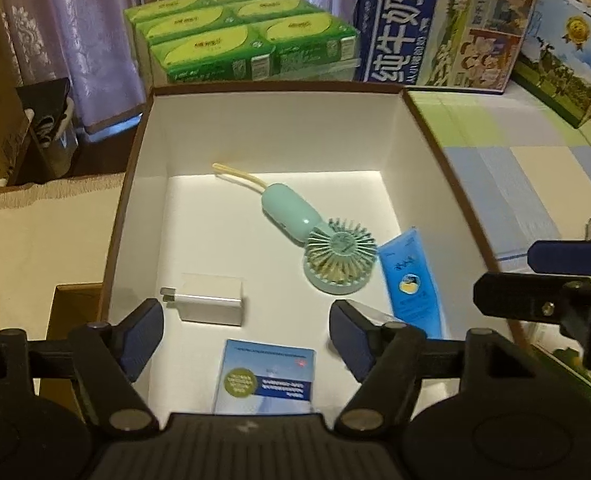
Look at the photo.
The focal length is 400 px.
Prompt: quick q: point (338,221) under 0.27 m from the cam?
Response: Nope.

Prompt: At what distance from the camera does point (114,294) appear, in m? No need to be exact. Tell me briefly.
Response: Looking through the camera, point (114,294) is about 0.21 m away.

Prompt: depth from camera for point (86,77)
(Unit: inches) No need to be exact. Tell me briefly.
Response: Point (86,77) has a depth from the camera of 52 in.

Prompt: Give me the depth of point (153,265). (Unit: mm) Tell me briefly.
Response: Point (153,265) sits 325 mm from the camera.

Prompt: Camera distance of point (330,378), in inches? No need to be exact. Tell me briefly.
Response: Point (330,378) has a depth from the camera of 12 in.

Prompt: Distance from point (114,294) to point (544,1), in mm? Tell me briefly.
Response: As the crow flies, point (544,1) to point (114,294) is 743 mm.

